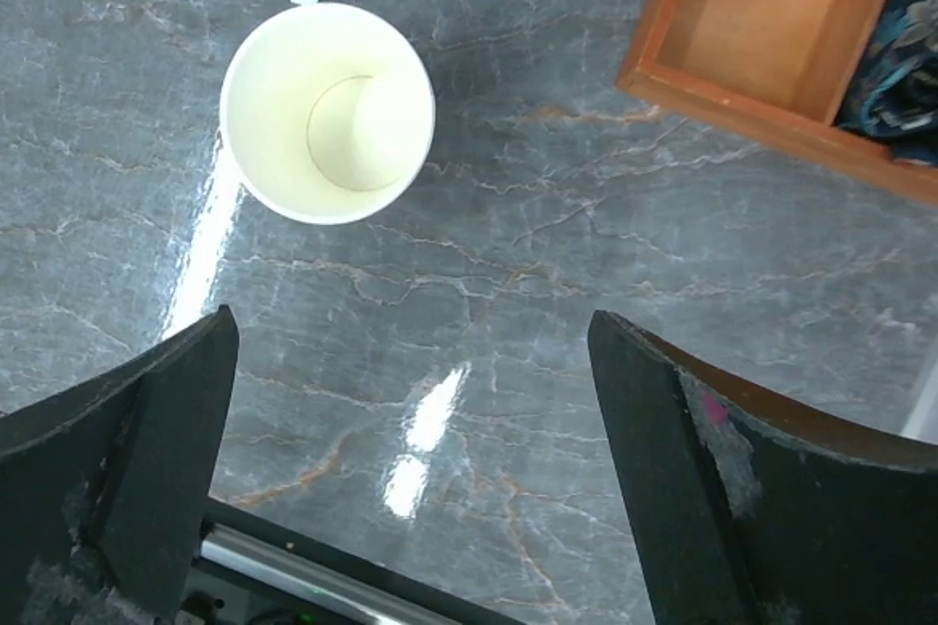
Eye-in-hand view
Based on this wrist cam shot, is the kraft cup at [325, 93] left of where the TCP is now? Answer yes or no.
yes
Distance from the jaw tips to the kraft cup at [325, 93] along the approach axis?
0.200 meters
